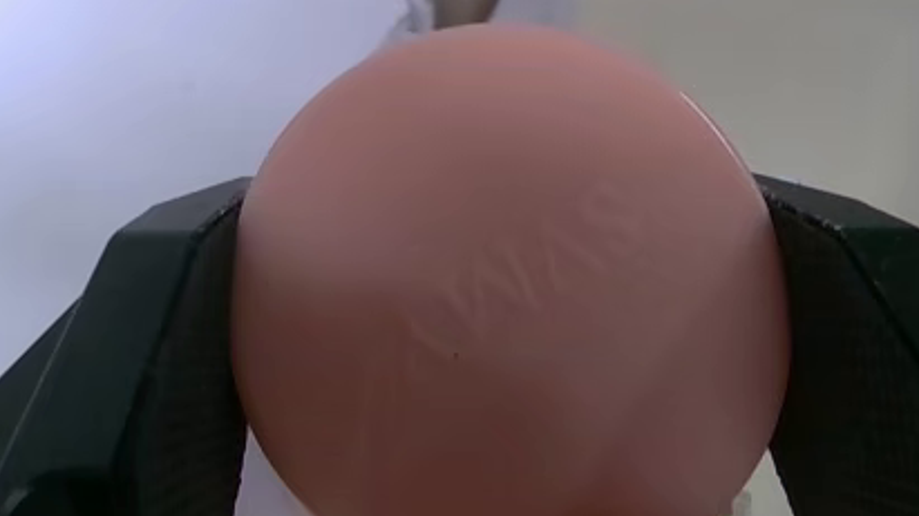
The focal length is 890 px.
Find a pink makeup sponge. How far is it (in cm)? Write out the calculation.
Pixel: (513, 322)
Edges: (233, 310), (785, 310)
Apparent size = 785 - 233 = 552 px
Physical size ≈ 5.1 cm
Depth = focal length × physical size / apparent size = 890 × 5.1 / 552 = 8.2 cm
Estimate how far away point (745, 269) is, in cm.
8.0
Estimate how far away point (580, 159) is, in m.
0.081
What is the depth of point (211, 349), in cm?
7.7
